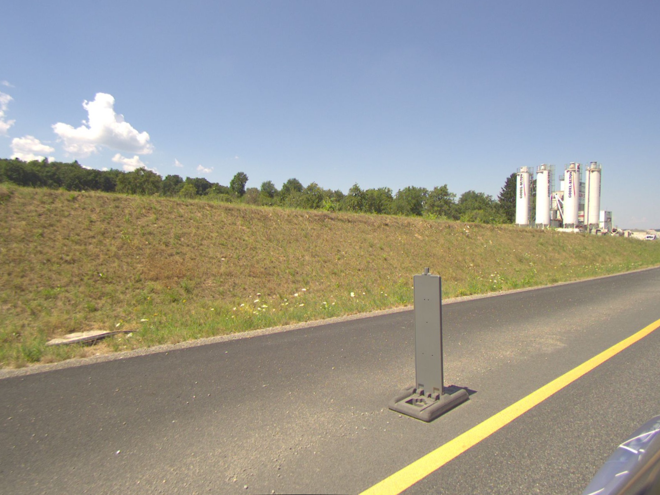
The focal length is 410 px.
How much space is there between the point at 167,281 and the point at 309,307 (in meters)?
3.69

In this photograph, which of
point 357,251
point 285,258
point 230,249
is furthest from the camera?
point 357,251

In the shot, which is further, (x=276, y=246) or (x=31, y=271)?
(x=276, y=246)

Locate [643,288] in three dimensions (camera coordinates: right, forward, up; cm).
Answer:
(1066, 1474, -136)

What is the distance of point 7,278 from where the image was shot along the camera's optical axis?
8111mm

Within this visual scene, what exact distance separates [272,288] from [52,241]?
5.71m

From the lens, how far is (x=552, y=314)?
9275mm

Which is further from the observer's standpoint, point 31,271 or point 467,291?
point 467,291

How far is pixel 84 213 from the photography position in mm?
10864

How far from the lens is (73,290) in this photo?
8474mm

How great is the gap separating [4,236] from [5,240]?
0.53 feet

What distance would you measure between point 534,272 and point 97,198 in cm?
2107

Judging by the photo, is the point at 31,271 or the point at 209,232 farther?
the point at 209,232

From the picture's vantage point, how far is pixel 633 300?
11.6m

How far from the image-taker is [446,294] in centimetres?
1378

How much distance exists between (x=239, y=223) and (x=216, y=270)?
325 cm

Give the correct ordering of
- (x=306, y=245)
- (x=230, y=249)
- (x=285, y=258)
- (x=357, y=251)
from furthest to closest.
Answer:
(x=357, y=251) → (x=306, y=245) → (x=285, y=258) → (x=230, y=249)

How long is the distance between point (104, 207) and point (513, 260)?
70.9 ft

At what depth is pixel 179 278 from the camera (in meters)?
10.5

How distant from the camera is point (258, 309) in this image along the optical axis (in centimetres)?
1000

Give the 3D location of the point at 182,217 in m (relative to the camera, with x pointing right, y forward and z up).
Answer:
(-4.76, 12.92, 0.93)

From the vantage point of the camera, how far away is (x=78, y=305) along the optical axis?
8.20 metres

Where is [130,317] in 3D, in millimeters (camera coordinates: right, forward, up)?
(-4203, 8380, -1413)
